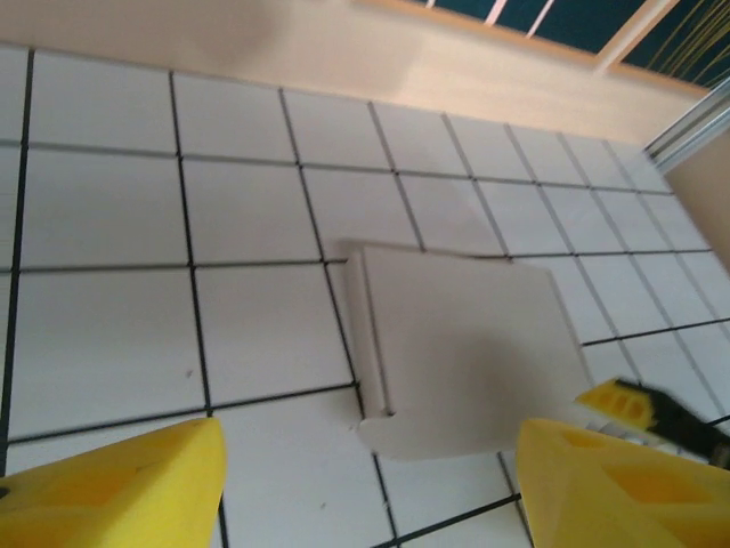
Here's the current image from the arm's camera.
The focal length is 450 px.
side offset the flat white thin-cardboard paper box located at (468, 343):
Right by 8 cm
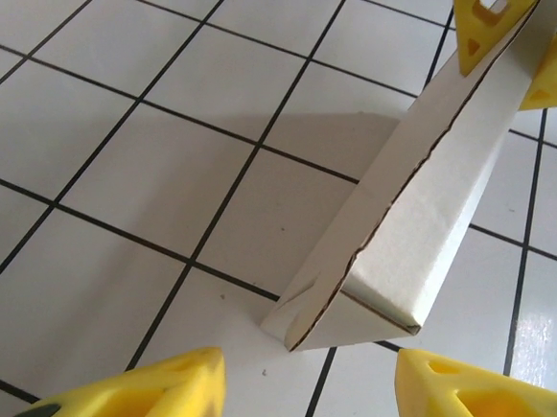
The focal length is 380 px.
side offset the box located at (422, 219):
Right by 3 cm
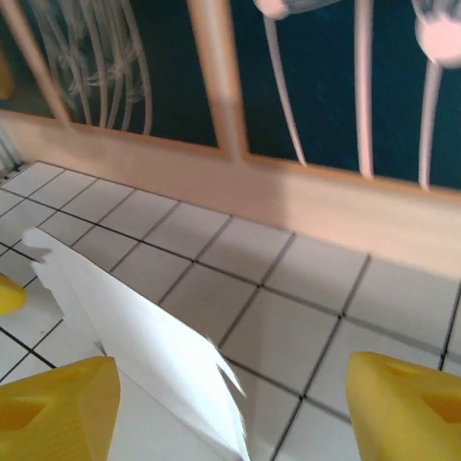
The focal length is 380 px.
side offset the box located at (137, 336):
Left by 7 cm
